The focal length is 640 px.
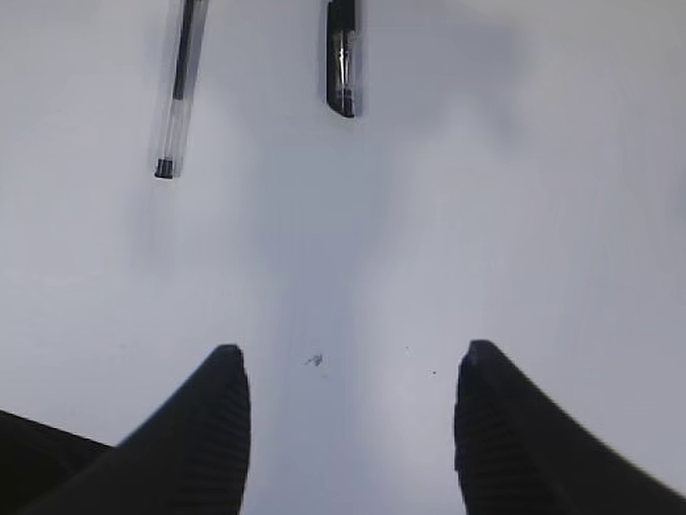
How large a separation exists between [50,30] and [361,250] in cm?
17.6

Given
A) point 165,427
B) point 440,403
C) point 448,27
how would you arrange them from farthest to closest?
point 440,403, point 448,27, point 165,427

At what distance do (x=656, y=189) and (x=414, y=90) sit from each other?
0.118 m

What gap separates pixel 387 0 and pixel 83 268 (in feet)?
0.622

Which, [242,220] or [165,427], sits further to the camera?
[242,220]

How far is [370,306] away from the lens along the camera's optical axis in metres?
0.306

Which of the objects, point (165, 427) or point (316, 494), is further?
point (316, 494)

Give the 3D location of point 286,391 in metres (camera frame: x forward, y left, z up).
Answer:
(0.314, 0.027, -0.064)

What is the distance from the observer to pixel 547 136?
0.289 meters

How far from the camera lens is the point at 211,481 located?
0.311 ft

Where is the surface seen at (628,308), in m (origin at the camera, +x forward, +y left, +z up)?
(0.297, -0.131, -0.023)

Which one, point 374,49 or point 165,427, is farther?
point 374,49

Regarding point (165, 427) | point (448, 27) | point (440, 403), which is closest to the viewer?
point (165, 427)

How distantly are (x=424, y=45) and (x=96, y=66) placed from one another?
0.498 ft

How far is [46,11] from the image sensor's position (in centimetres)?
29.8

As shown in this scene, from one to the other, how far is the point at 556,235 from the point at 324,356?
0.400 ft

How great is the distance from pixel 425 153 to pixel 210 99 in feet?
0.338

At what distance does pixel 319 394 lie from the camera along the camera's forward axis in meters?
0.313

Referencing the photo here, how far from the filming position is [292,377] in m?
0.313

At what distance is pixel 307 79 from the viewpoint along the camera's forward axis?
294mm

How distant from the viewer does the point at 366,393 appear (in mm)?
312

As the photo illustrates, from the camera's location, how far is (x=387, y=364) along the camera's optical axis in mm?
309

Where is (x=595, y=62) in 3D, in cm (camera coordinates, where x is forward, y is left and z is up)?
(28.4, -11.3, 8.7)
